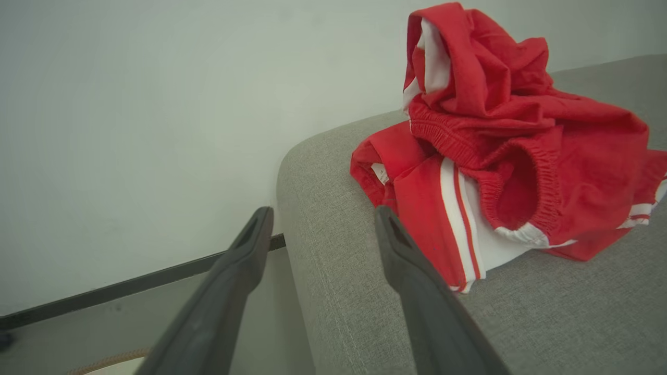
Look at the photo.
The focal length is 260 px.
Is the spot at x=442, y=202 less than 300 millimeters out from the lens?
Yes.
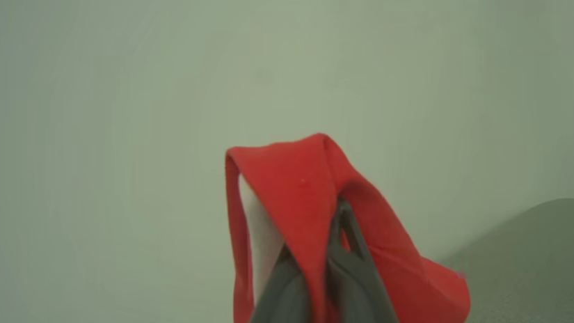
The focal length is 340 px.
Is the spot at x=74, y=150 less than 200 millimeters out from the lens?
No.
